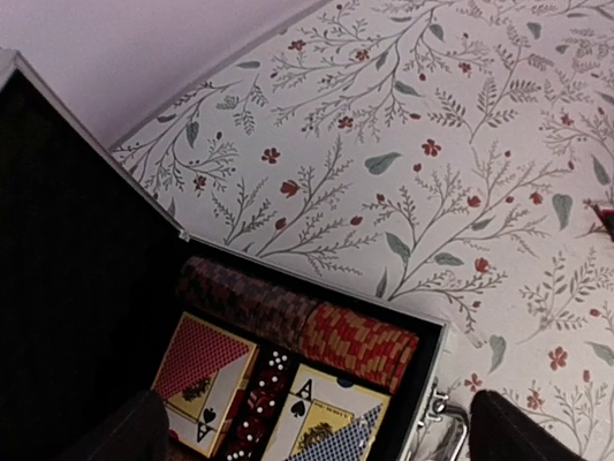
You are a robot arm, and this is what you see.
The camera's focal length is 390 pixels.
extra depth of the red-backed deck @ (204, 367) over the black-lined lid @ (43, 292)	3.5 inches
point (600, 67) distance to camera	12.5 inches
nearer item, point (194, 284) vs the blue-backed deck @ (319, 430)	the blue-backed deck @ (319, 430)
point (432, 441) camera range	9.4 inches
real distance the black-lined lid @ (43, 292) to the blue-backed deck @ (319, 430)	7.3 inches
